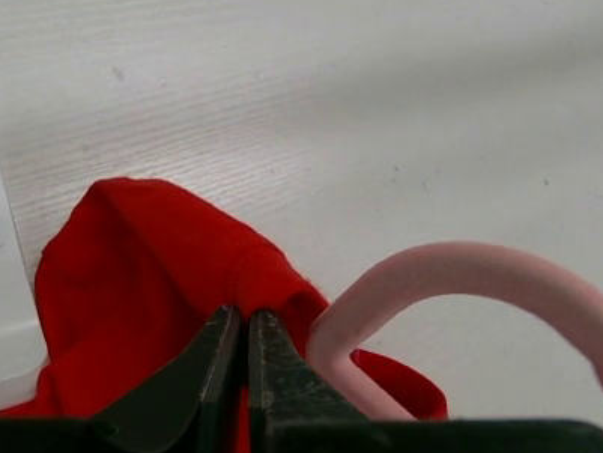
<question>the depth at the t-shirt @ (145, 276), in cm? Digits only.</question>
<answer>20.3</answer>
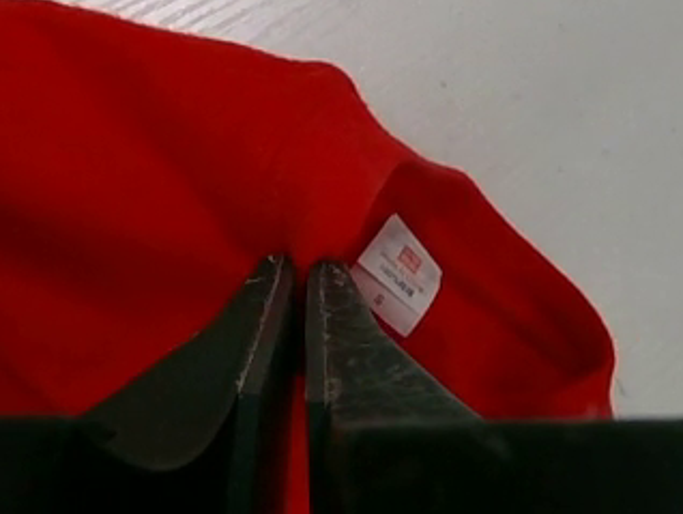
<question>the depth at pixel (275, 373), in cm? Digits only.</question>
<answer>10.6</answer>
